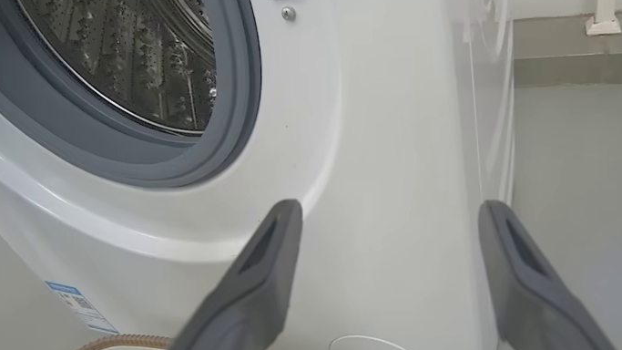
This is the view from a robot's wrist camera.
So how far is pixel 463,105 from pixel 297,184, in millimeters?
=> Approximately 146 mm.
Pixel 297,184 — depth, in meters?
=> Approximately 0.34 m.
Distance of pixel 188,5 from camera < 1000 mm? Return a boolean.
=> True
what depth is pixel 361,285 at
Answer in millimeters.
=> Approximately 361 mm.
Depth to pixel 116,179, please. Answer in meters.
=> Approximately 0.43 m.
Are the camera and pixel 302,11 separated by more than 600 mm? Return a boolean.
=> False
